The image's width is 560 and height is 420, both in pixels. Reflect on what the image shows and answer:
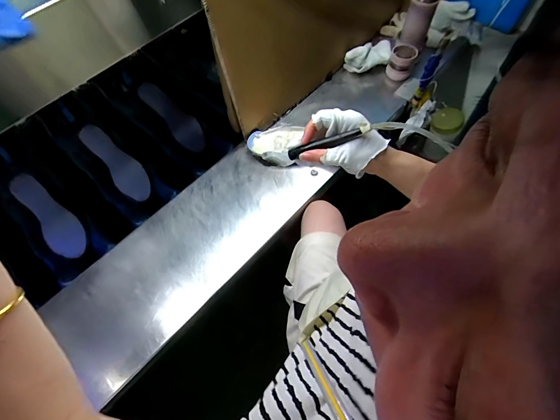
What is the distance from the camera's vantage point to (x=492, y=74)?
1.063 m

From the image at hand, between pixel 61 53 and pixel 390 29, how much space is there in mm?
941

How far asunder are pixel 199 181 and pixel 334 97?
1.495ft

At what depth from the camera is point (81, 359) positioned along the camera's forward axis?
567 mm

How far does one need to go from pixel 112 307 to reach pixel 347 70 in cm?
85.5

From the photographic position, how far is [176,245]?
66.7 cm

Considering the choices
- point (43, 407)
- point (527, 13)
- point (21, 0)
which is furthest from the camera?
point (527, 13)

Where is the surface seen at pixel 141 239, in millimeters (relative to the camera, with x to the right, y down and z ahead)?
(-302, 63, 677)

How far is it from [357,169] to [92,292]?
57.5 cm

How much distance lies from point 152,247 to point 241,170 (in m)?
0.268

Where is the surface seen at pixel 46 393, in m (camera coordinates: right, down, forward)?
(-0.164, 0.129, 0.219)

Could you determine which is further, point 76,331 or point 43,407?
point 76,331

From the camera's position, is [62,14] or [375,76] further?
[375,76]

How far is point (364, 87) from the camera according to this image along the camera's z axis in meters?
0.894

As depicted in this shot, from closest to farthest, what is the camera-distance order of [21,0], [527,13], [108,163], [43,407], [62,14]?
1. [43,407]
2. [21,0]
3. [62,14]
4. [108,163]
5. [527,13]

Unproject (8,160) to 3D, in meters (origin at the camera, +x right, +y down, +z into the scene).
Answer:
(-0.757, -0.139, 0.869)

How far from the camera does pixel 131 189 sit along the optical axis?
2.566 feet

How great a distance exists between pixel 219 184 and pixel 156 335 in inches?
13.66

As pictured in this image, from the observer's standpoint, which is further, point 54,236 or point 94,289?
point 54,236

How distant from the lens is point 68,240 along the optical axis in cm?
73.0

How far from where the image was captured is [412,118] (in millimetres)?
874

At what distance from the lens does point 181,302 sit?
2.021 feet

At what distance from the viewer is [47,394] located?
220mm
